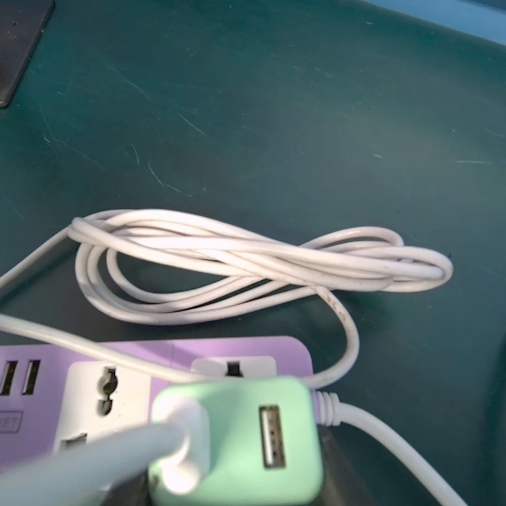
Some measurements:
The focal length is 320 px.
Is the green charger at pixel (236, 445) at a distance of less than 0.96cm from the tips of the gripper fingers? no
